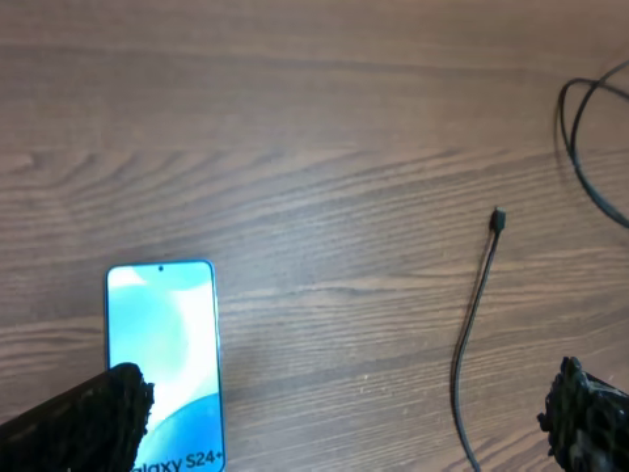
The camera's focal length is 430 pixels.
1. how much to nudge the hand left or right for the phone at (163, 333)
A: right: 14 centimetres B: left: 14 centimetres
B
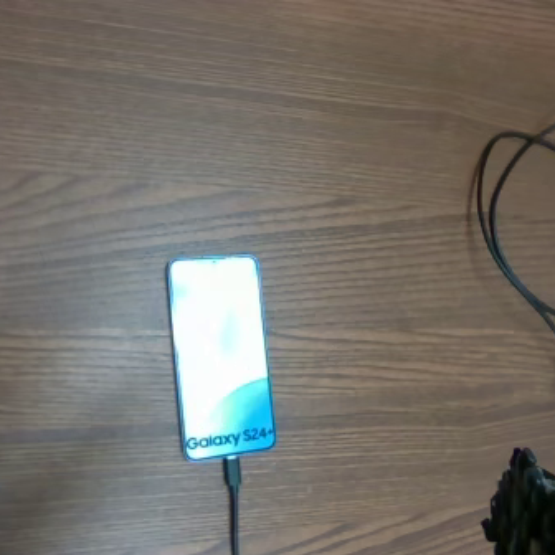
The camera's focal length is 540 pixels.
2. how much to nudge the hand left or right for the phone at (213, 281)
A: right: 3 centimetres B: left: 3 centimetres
B
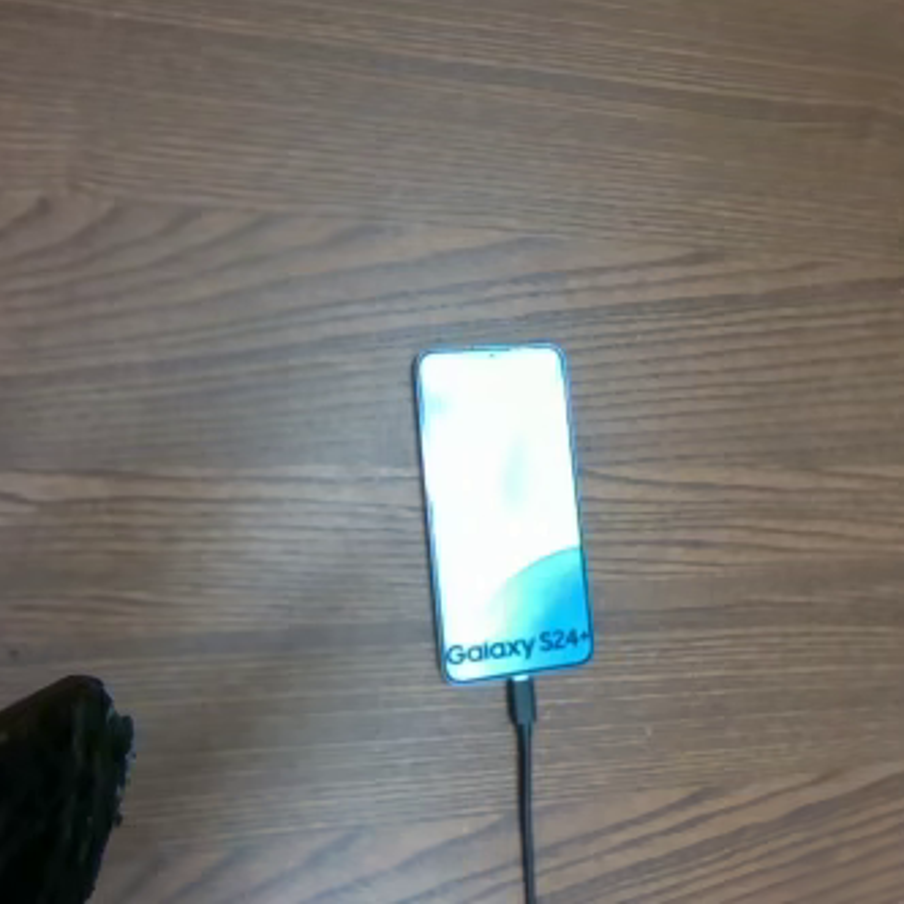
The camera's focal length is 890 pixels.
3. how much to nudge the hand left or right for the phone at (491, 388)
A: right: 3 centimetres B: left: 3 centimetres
B
